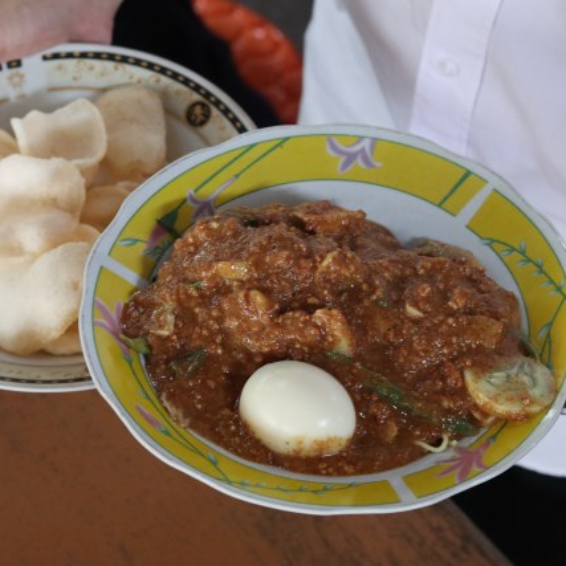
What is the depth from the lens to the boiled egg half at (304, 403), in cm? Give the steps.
Opposite edges: (238, 408), (354, 408)
True span parallel to the image plane ~ 5.3 cm
Span in the image = 354 - 238 = 116 px
Focal length ~ 1070 px
Depth = focal length * true span / span in the image = 1070 * 5.3 / 116 = 48.9 cm
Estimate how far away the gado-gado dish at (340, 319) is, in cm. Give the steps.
Opposite edges: (121, 332), (523, 332)
True span parallel to the image plane ~ 18.9 cm
Span in the image = 523 - 121 = 402 px
Depth = focal length * true span / span in the image = 1070 * 18.9 / 402 = 50.3 cm
